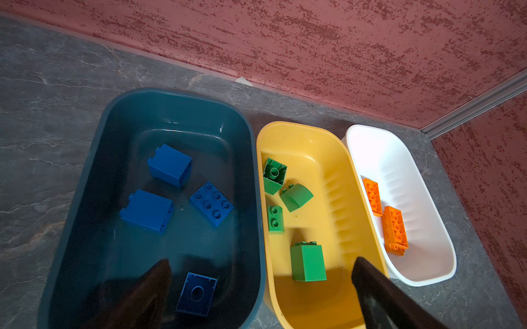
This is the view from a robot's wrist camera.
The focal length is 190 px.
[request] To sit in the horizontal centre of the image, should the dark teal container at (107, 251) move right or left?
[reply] Right
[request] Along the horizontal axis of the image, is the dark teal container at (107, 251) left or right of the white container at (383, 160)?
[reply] Left
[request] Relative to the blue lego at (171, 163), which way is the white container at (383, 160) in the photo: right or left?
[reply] Right
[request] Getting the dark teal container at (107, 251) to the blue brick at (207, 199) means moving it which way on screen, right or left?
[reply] Right
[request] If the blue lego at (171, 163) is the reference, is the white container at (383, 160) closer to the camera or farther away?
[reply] Farther
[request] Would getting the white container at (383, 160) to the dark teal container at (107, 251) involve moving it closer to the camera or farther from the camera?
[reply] Closer
